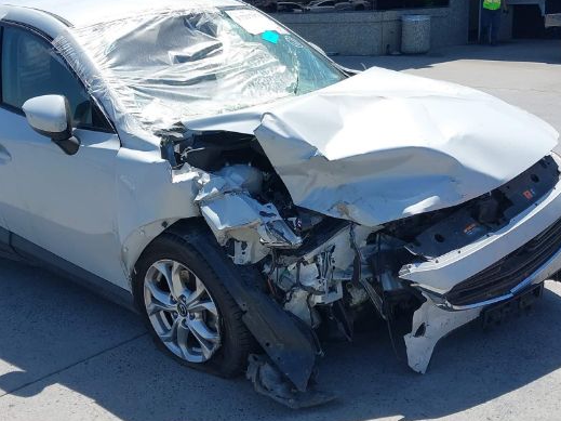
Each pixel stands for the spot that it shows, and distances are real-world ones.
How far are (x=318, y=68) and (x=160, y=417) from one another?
2.55 meters

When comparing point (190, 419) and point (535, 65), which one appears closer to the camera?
point (190, 419)

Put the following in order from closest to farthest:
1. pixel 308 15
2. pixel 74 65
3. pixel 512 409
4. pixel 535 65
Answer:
pixel 512 409
pixel 74 65
pixel 535 65
pixel 308 15

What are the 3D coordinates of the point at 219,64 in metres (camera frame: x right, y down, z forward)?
(-0.37, -0.88, 4.54)

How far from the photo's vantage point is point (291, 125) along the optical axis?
361 centimetres

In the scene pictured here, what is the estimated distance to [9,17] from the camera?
467 cm

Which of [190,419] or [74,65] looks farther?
[74,65]

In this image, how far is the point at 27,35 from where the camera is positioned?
4521 mm

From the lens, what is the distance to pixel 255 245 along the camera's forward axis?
3.49 metres

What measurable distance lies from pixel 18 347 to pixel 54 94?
1.44m

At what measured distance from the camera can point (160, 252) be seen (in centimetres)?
376

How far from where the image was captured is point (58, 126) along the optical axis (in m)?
3.87

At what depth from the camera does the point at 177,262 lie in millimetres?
3700

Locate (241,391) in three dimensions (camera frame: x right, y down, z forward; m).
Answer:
(-0.19, 0.89, 3.68)

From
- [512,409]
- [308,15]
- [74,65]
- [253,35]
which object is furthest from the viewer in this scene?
[308,15]

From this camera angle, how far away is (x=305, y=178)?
3.50m

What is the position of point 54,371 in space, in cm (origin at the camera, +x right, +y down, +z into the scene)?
(-119, 85, 396)

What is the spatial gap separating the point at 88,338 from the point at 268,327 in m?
1.36

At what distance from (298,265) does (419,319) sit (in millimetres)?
633

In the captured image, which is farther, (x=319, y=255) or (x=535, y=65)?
(x=535, y=65)

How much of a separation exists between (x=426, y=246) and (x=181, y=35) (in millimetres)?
2117

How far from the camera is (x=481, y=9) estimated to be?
66.3 ft

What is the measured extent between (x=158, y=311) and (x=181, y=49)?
1.60m
